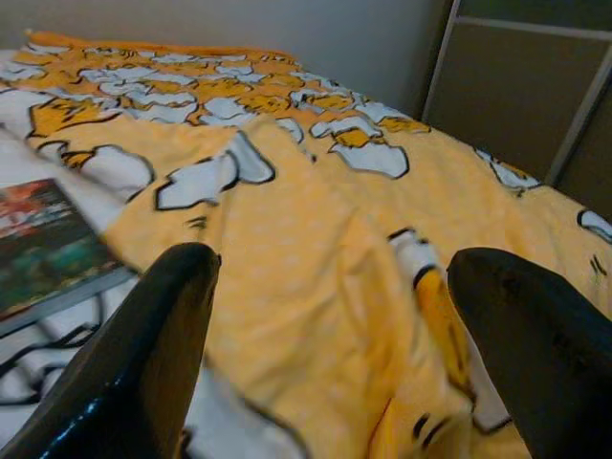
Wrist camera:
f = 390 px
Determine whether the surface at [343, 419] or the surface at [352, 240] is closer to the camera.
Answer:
surface at [343, 419]
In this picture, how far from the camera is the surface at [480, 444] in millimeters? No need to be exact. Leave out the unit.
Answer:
315
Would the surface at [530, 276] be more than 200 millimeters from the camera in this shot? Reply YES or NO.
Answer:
NO
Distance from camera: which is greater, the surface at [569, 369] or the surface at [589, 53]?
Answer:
surface at [589, 53]
